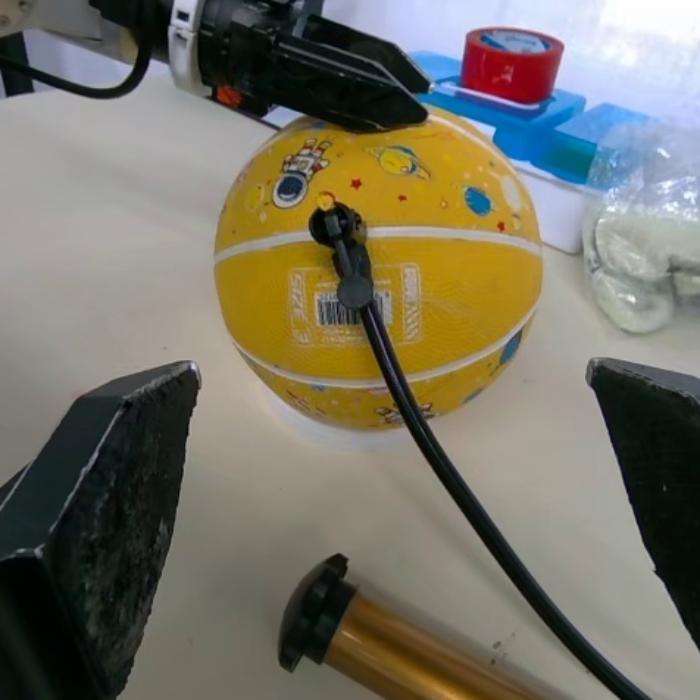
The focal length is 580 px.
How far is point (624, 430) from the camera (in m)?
0.092
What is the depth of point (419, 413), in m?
0.220
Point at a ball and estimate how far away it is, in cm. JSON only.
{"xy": [450, 237], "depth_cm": 23.8}
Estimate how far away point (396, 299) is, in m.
0.236
